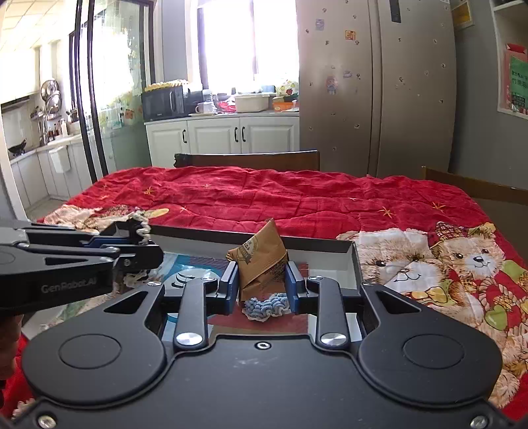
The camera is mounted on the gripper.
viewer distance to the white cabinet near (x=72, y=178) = 88.6 inches.
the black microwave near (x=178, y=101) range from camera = 69.7 inches.
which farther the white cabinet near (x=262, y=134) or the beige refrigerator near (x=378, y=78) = The white cabinet.
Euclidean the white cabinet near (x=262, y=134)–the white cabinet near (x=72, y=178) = 91.4 inches.
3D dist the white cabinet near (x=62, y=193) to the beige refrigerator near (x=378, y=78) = 140.4 inches.
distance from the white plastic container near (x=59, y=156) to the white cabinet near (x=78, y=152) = 13.2 inches.
